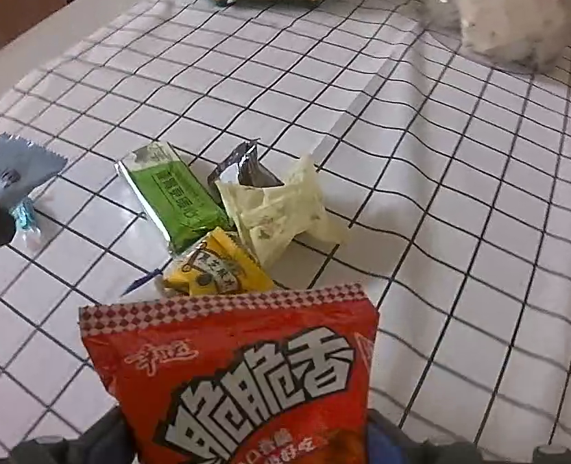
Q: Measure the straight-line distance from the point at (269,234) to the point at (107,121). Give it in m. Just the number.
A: 0.228
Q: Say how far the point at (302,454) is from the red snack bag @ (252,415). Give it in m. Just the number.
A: 0.017
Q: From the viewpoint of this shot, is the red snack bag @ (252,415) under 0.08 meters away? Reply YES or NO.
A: NO.
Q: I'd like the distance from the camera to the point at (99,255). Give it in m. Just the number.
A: 0.349
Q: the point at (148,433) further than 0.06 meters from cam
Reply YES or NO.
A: YES.
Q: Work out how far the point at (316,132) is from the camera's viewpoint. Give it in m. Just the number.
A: 0.437
